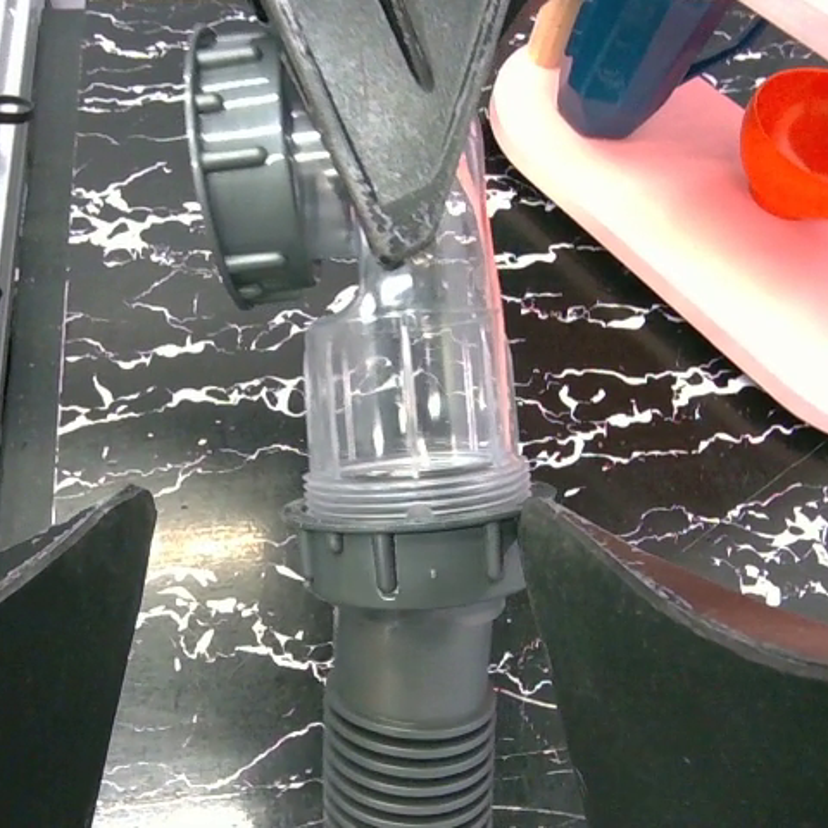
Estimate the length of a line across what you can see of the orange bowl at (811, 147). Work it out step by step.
Actual span ≈ 9.8 cm
Opposite edges: (809, 68), (809, 219)
Span in the image = 219 - 68 = 151 px
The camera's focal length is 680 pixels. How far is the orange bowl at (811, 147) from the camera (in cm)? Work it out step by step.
Depth = focal length × actual span / span in the image = 680 × 9.8 / 151 = 44.1 cm
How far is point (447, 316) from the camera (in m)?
0.154
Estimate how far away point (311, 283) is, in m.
0.169
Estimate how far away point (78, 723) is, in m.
0.111
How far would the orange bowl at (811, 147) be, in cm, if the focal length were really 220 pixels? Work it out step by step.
Depth = focal length × actual span / span in the image = 220 × 9.8 / 151 = 14.3 cm
